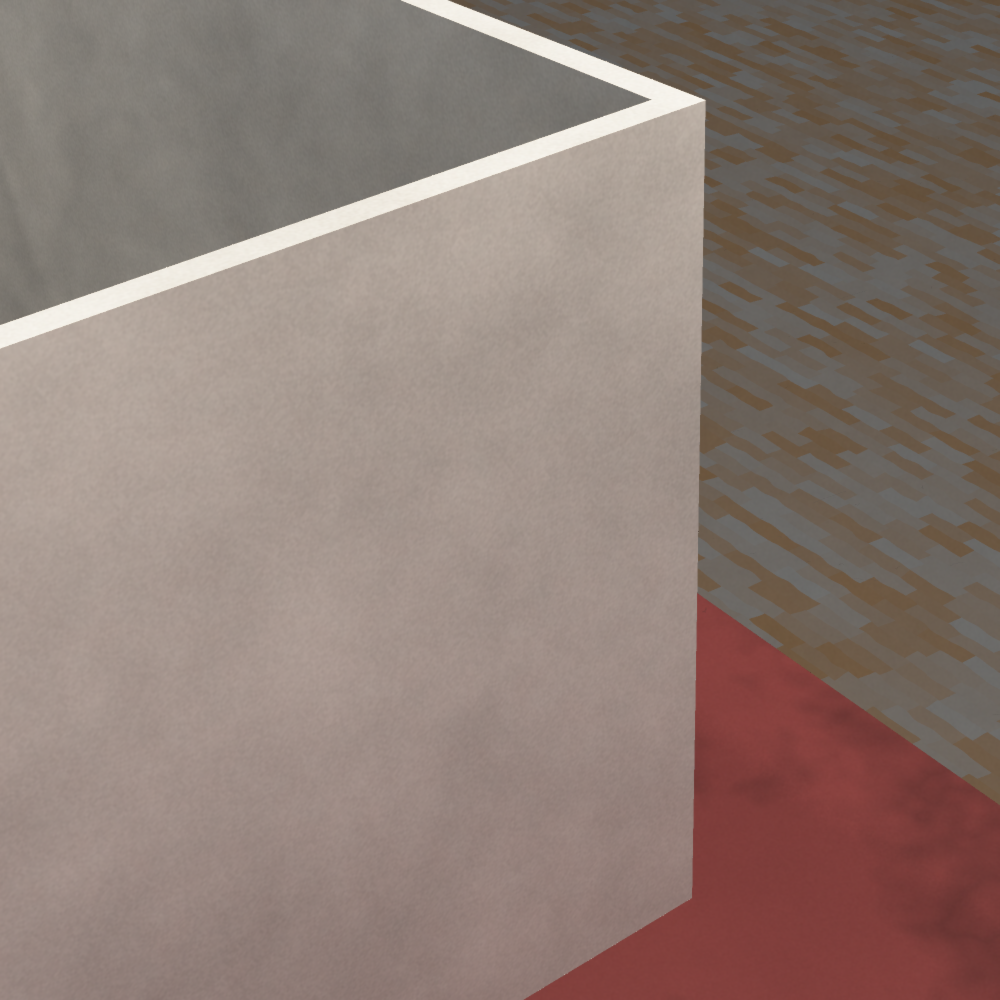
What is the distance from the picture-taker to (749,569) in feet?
7.341

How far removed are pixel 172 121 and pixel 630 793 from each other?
184 mm

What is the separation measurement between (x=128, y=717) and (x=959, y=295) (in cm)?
248.9

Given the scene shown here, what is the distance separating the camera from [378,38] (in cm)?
42.5

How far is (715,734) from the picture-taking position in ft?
1.649

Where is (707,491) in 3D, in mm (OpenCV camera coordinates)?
(217, -9, 2366)

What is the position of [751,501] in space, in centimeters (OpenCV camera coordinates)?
(26.0, 0.2, 234.7)

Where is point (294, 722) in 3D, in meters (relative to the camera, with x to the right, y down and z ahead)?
(-0.033, 0.036, 0.364)

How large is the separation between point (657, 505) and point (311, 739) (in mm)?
77

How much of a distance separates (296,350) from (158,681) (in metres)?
0.054

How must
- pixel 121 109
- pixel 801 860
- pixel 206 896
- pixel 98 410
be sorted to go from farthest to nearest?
pixel 121 109
pixel 801 860
pixel 206 896
pixel 98 410

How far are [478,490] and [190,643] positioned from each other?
2.21 inches

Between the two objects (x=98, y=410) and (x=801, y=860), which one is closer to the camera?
(x=98, y=410)

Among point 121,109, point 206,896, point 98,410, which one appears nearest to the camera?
point 98,410

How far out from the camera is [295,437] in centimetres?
34.0

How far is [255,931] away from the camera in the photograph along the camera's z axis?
0.378 metres

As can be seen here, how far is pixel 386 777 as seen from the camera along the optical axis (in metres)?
0.383

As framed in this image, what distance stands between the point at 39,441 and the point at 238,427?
3.3 centimetres

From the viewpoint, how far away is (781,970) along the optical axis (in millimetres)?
438

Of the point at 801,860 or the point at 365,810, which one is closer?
the point at 365,810

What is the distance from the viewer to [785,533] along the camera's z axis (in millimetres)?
2292

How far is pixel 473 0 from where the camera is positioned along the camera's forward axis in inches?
146.07

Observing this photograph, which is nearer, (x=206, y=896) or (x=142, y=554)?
(x=142, y=554)
